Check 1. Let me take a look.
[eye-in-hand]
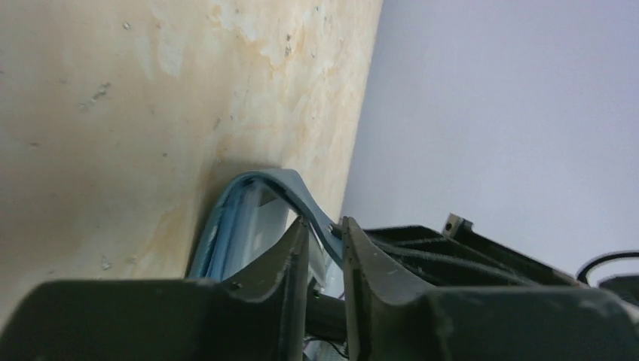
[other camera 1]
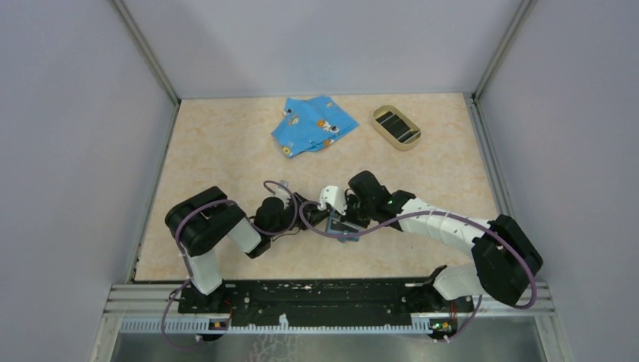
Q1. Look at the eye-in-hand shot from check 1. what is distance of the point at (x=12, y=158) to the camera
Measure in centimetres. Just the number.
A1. 7.0

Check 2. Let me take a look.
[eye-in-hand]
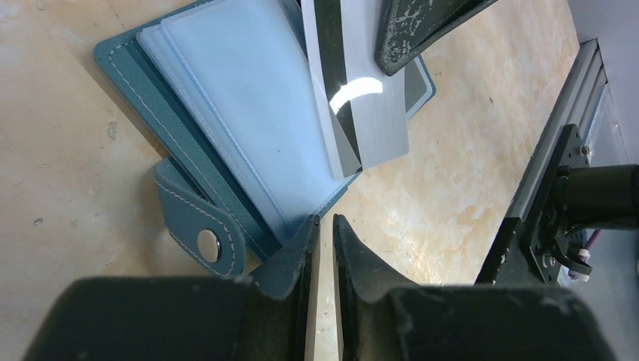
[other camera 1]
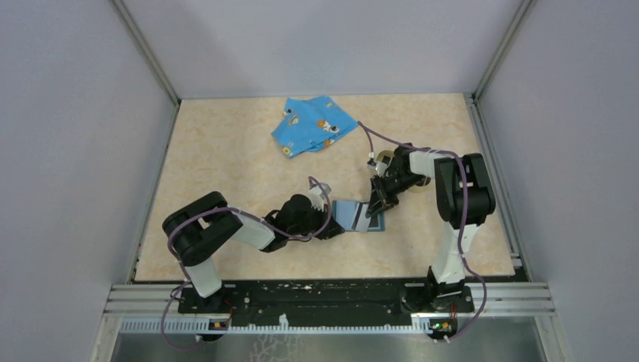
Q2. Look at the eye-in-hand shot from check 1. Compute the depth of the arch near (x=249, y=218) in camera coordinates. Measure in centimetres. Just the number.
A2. 18.4

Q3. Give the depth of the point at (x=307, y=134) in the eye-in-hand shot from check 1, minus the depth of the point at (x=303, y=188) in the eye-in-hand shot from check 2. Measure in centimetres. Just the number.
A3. 15.1

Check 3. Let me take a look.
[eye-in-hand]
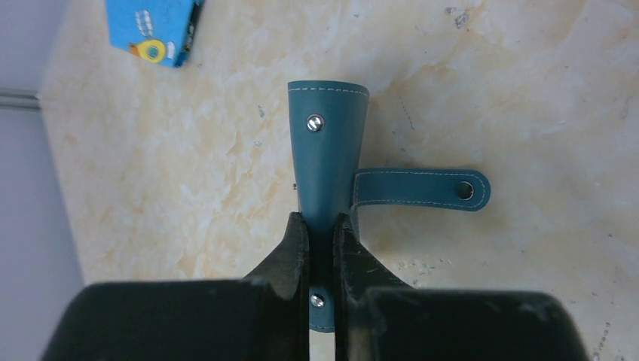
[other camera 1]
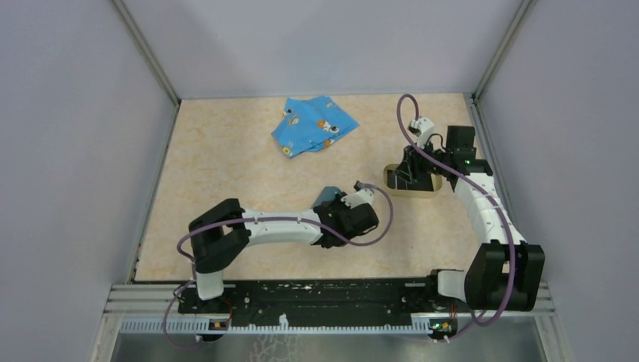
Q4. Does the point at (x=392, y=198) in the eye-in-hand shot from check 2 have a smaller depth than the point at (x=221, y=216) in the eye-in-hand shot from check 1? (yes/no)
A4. no

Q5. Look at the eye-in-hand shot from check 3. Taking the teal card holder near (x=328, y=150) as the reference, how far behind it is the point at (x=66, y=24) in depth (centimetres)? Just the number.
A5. 38.5

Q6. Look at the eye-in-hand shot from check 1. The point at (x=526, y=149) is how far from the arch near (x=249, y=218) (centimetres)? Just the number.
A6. 65.7

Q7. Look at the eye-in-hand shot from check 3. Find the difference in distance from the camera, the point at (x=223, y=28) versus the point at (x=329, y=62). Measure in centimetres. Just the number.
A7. 6.4

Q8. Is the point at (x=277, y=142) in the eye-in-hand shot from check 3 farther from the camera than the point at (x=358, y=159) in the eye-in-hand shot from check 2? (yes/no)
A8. yes

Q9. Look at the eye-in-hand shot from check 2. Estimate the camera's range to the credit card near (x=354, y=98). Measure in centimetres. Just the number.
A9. 16.0

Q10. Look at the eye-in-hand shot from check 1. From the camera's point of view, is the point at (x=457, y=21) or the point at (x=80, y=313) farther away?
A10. point at (x=457, y=21)

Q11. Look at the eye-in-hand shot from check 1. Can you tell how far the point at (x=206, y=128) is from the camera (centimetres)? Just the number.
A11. 13.9

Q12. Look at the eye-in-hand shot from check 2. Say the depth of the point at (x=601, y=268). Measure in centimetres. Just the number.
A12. 43.6

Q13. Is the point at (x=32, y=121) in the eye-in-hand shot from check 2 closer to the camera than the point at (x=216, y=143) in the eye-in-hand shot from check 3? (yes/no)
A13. yes

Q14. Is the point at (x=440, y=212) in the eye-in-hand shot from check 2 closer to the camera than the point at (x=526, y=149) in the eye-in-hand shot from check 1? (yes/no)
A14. yes

